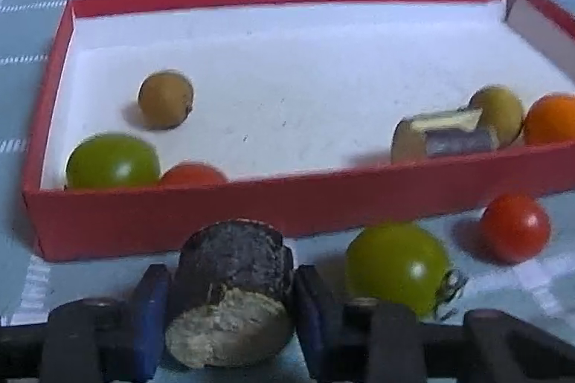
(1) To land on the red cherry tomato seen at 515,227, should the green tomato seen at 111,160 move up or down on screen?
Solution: down
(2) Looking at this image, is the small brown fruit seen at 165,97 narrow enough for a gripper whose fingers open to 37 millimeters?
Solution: yep
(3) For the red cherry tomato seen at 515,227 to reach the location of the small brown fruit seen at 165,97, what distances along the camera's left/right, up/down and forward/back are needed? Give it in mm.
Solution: left by 131 millimeters, up by 50 millimeters and forward by 69 millimeters
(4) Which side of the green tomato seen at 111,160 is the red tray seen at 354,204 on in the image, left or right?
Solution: right
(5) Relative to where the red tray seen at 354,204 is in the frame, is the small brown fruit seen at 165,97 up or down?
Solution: up
